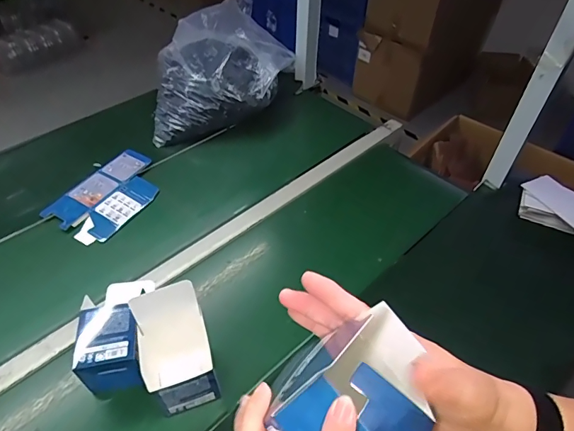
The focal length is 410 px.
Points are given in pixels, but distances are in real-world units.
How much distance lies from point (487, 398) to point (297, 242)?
2.102 feet

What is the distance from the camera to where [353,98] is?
2181 millimetres

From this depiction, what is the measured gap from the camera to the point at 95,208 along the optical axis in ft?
2.66

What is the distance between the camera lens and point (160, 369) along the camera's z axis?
576 millimetres

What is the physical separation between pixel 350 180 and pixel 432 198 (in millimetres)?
191

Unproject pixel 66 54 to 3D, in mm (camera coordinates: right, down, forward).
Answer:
(-1274, -929, 2348)

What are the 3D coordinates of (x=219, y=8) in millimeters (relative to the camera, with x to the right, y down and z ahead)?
(-172, -529, 1038)

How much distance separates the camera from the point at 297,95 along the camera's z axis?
1101mm

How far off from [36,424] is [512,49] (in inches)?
96.93

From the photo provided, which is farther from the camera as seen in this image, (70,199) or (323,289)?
(70,199)

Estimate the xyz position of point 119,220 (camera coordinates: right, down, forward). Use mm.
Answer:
(-328, 9, 800)

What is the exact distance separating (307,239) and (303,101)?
0.43 meters

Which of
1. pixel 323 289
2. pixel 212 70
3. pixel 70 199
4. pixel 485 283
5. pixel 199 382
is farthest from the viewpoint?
pixel 485 283

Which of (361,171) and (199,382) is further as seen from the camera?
(361,171)

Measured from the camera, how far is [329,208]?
2.878 feet

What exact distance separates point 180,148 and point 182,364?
52.9 centimetres

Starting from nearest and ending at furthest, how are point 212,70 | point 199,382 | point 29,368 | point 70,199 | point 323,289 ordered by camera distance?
point 323,289 → point 199,382 → point 29,368 → point 70,199 → point 212,70

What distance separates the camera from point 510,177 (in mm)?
966

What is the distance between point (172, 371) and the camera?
1.916ft

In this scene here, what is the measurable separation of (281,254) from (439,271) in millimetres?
425

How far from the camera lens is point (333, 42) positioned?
7.273 ft

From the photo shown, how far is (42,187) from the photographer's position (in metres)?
0.88

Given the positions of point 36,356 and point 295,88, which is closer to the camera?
point 36,356
